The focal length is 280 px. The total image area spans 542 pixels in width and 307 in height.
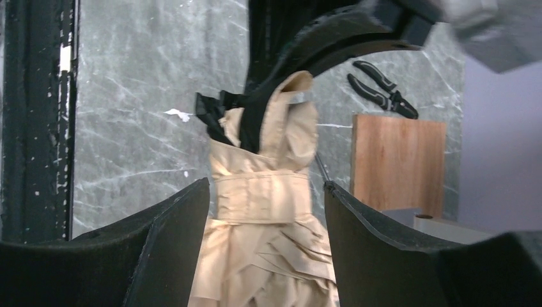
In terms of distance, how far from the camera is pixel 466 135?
1.966 feet

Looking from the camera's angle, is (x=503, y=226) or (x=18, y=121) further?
(x=503, y=226)

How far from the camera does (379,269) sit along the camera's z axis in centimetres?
6.6

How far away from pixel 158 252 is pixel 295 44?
0.379ft

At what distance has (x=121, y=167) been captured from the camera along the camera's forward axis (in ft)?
1.19

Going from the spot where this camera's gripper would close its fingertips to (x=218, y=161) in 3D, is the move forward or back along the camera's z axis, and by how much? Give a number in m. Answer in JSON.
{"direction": "forward", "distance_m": 0.022}

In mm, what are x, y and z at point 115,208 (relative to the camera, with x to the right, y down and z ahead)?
(-210, 74, 360)

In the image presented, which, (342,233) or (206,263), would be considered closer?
(342,233)

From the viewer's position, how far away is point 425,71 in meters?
0.56

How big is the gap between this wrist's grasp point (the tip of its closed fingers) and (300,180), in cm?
2.9

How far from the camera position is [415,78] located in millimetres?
548

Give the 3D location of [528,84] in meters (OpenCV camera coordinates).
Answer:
(0.462, -0.123, 0.503)

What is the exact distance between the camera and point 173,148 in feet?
1.26

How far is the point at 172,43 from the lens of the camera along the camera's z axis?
38.1 cm

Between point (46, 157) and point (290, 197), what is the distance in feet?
1.09

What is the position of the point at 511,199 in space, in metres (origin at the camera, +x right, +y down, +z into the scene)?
(0.447, 0.091, 0.522)

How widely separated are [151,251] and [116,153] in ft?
1.07

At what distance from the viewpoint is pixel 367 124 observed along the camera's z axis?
49.2 cm

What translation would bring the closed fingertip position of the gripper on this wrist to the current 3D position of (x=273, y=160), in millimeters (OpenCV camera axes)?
(5, -14, 9)

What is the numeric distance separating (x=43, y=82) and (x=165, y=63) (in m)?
0.14

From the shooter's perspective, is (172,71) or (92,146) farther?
(172,71)

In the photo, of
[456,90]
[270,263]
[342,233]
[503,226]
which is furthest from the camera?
[456,90]

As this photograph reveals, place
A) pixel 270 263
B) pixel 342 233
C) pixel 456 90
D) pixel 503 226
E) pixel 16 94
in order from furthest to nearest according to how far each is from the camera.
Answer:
pixel 456 90 → pixel 503 226 → pixel 16 94 → pixel 270 263 → pixel 342 233

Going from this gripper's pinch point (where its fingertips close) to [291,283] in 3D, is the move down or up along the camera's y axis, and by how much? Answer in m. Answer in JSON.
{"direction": "down", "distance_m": 0.053}

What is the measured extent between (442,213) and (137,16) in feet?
2.14

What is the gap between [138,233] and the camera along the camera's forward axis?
0.08m

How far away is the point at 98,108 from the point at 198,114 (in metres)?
0.25
